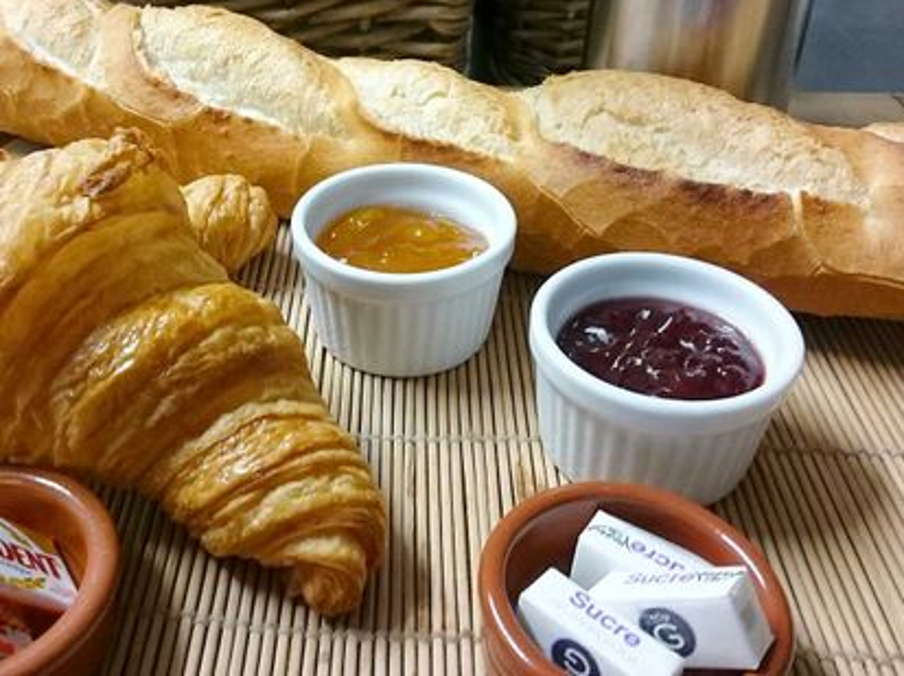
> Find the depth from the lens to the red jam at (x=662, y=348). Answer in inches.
about 15.1 inches
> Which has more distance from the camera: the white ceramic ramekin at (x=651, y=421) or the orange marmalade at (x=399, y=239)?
the orange marmalade
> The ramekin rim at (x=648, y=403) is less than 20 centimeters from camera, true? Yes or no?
no
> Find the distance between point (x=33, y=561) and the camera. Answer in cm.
about 32.3 centimeters
